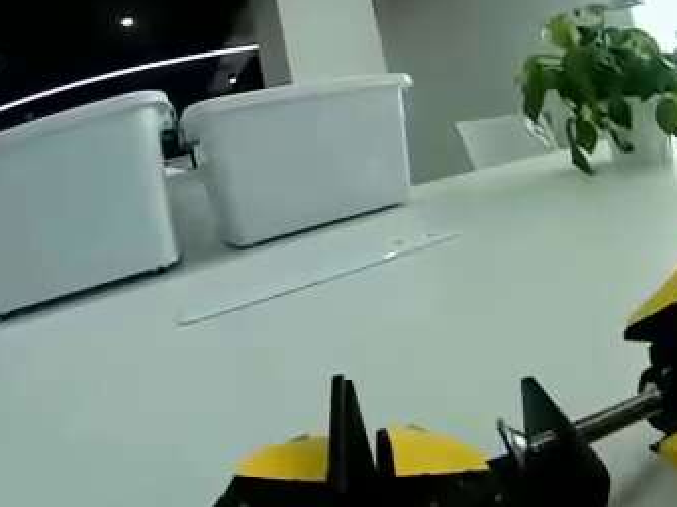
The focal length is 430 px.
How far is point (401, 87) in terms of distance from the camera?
2.362 ft

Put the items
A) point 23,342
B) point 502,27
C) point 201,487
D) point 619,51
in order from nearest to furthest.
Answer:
point 201,487
point 23,342
point 619,51
point 502,27

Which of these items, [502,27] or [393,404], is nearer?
[393,404]

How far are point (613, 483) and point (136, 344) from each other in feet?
1.112

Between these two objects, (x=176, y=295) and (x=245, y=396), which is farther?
(x=176, y=295)

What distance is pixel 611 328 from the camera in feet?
0.582

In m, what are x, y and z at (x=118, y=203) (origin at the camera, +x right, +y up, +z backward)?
(-0.332, 0.071, -0.577)

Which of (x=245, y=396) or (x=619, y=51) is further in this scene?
(x=619, y=51)

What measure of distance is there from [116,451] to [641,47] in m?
0.881

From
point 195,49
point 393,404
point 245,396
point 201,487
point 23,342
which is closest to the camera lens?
point 201,487

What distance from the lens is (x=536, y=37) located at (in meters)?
2.399

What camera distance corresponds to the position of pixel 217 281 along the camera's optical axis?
1.621 ft

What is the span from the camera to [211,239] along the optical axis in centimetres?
76.2

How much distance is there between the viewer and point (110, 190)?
56.6 cm

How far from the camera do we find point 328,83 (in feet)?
2.156

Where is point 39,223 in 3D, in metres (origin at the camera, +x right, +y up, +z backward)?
(-0.455, 0.037, -0.529)

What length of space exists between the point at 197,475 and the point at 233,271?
394mm

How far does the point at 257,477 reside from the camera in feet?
0.256

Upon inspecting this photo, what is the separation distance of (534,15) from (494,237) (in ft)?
9.061

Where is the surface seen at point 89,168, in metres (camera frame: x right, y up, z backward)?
(-0.369, 0.118, -0.544)

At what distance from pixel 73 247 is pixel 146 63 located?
4.850 meters

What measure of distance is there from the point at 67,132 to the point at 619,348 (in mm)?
668

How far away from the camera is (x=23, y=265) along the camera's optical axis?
532 mm
